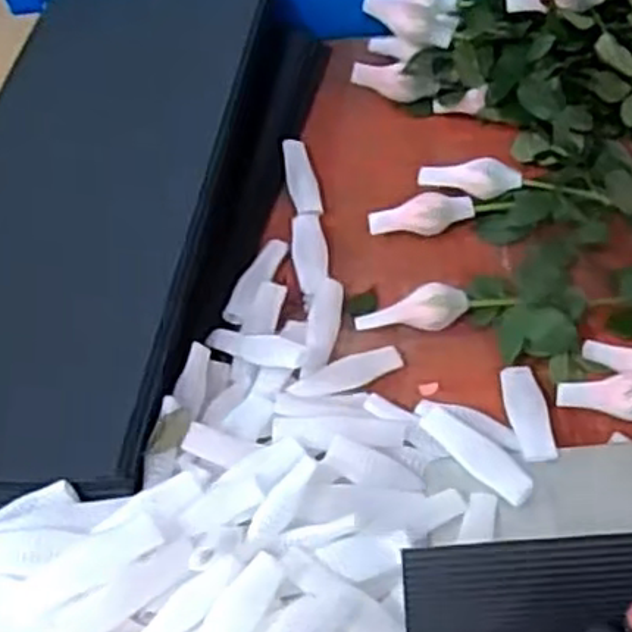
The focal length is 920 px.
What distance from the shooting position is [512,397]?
641mm

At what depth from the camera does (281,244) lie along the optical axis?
2.536ft

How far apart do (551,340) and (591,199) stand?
0.517ft

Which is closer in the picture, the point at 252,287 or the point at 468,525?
the point at 468,525

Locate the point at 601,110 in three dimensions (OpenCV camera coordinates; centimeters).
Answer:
(25.7, -18.4, 81.9)

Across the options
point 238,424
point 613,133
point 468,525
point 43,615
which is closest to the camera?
point 43,615

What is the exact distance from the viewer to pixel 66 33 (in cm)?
91.6

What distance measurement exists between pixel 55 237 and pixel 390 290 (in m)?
0.313

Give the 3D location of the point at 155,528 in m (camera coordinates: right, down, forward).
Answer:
(-0.094, 0.125, 0.540)

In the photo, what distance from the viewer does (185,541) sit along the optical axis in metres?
0.544

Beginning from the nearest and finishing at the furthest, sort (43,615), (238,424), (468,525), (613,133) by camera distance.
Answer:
(43,615) < (468,525) < (238,424) < (613,133)

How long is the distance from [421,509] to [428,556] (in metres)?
0.217

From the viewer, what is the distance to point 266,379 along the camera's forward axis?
2.183 feet

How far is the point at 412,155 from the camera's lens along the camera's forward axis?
840mm

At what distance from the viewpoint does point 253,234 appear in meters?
0.780

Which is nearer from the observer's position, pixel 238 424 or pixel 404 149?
pixel 238 424

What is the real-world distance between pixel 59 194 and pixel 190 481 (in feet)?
1.248

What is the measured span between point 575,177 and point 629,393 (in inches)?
9.03

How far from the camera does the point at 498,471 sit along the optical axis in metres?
0.589

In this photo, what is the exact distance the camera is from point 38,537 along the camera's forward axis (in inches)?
21.23

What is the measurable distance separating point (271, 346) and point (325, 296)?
2.38 inches

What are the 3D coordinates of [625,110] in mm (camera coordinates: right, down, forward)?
(269, -178, 791)

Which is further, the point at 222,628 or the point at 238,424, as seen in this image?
the point at 238,424
